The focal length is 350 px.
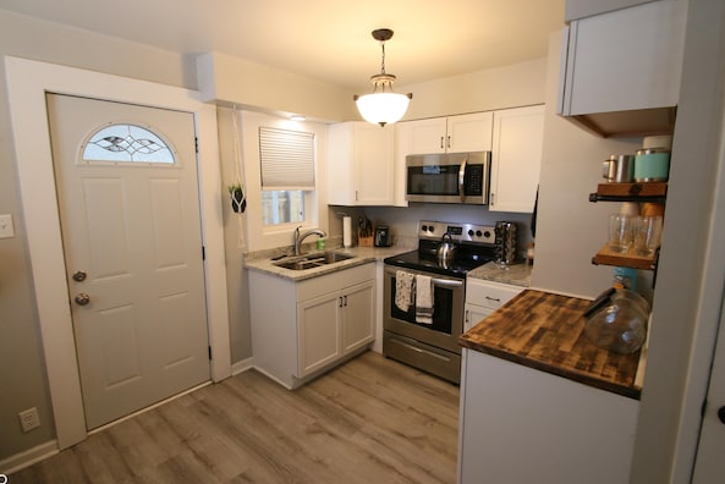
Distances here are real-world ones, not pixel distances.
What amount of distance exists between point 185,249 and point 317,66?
168 cm

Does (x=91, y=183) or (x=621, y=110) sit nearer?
(x=621, y=110)

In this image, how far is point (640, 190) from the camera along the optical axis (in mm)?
1101

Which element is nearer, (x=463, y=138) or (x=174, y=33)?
(x=174, y=33)

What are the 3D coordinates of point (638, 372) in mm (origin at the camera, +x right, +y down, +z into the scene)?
(874, 411, 1113)

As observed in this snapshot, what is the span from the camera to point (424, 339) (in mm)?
2849

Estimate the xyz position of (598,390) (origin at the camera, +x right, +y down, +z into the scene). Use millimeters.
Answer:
(746, 468, 1113)

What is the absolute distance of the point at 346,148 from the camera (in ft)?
10.8

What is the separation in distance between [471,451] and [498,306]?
1160 mm

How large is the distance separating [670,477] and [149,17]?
9.33ft

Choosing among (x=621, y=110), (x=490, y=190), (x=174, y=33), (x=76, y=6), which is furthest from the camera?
(x=490, y=190)

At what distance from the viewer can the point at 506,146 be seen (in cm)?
256

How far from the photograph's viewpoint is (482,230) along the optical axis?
9.91 ft

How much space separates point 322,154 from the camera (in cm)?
340

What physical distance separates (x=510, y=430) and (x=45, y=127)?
268 centimetres

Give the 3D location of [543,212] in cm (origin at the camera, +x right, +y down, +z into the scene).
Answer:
(100, -17, 194)

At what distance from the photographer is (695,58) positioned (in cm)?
85

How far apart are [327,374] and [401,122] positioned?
2.26m

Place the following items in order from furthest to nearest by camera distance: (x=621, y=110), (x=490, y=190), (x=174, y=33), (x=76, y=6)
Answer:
(x=490, y=190) → (x=174, y=33) → (x=76, y=6) → (x=621, y=110)

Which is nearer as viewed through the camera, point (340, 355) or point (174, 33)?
point (174, 33)

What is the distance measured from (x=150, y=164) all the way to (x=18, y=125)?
64 centimetres

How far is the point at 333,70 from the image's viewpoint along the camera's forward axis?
108 inches

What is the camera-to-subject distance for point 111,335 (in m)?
2.28
